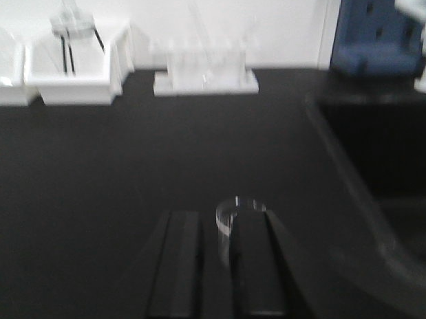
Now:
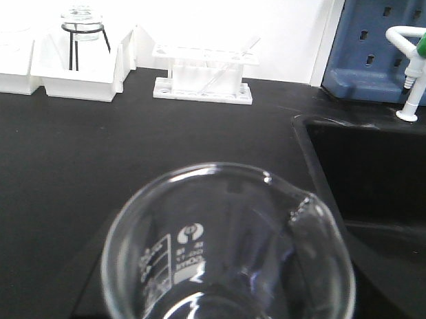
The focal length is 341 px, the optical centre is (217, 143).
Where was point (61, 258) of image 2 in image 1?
[66, 269]
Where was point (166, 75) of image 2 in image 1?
[165, 71]
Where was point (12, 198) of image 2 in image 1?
[11, 211]
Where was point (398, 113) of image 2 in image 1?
[415, 85]
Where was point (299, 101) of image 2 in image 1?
[308, 83]
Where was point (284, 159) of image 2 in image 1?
[299, 143]
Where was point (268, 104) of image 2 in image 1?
[276, 90]
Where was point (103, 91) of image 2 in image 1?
[102, 94]
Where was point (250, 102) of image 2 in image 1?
[256, 89]
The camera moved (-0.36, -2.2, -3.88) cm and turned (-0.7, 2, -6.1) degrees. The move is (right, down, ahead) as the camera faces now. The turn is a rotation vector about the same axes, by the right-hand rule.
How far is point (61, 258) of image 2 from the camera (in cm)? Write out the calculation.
Match in image 1: (66, 269)
Lens distortion: small
Corrected for the turn = (66, 269) rotated by (0.7, -2, 6.1) degrees = (40, 249)
Parallax in x = 40 - 61 = -21 px
Pixels from centre = 40 - 217 = -177 px
Depth = (focal length · move right - pixels from centre · move ahead) / parallax = (341 · (-0.36) - (-177) · (-3.88)) / (-21) = (-122.76 - 686.76) / (-21) = -809.52 / (-21) = 38.5 cm
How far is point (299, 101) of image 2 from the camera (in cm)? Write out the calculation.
Match in image 1: (308, 83)
Lens distortion: small
Corrected for the turn = (308, 83) rotated by (0.7, -2, 6.1) degrees = (302, 89)
Parallax in y = 89 - 101 = -12 px
Pixels from centre = 89 - 143 = -54 px
Depth = (focal length · move down - pixels from centre · move ahead) / parallax = (341 · (-2.2) - (-54) · (-3.88)) / (-12) = (-750.2 - 209.52) / (-12) = -959.72 / (-12) = 80.0 cm
